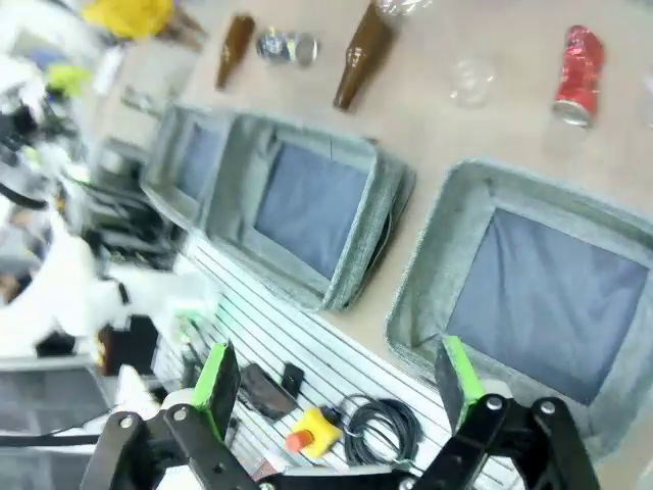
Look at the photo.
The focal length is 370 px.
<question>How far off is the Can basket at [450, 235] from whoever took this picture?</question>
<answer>approximately 41.9cm</answer>
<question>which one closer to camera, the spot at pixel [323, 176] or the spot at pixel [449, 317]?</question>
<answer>the spot at pixel [449, 317]</answer>
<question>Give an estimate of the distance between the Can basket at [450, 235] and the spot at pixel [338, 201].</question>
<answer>approximately 18.2cm</answer>
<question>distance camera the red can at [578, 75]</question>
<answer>approximately 31.6cm</answer>
